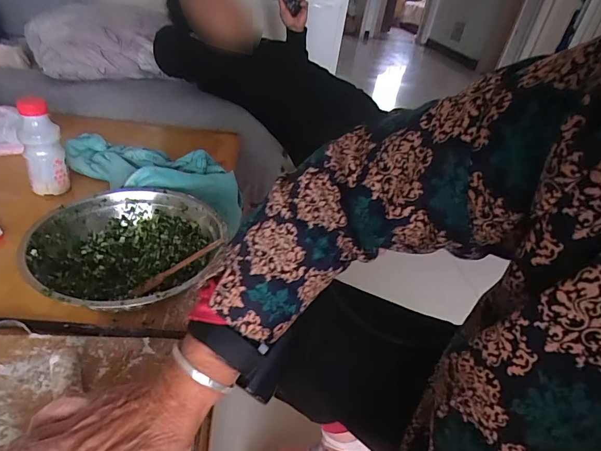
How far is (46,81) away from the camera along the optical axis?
0.966 meters

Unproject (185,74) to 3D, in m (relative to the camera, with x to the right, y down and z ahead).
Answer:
(-0.323, -0.421, 1.072)

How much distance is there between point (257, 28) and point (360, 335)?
1.156 metres

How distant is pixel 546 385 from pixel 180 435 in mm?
240

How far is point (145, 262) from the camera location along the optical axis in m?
0.507

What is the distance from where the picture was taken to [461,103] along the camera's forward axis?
225mm

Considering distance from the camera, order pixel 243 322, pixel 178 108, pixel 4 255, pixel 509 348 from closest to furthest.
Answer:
1. pixel 509 348
2. pixel 243 322
3. pixel 4 255
4. pixel 178 108

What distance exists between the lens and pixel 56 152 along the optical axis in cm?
61.3

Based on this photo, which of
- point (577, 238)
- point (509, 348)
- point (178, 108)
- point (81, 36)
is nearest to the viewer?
point (577, 238)

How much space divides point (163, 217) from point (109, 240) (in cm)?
8.4

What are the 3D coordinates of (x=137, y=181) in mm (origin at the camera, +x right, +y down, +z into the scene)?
(-255, -69, 595)

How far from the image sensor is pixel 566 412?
0.611 ft

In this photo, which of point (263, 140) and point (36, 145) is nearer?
point (36, 145)

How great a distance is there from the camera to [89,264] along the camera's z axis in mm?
497

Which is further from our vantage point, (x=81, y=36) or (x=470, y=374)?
(x=81, y=36)

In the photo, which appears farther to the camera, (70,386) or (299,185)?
(70,386)

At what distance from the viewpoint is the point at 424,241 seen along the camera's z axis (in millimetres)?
272

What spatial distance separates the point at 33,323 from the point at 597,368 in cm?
49.7

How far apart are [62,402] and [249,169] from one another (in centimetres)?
86.5

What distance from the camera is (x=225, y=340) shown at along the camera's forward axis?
0.297 metres

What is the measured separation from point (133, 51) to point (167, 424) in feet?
3.517

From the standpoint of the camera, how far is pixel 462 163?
0.220 metres

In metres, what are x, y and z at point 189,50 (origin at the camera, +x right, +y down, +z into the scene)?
(-0.305, -0.479, 1.051)
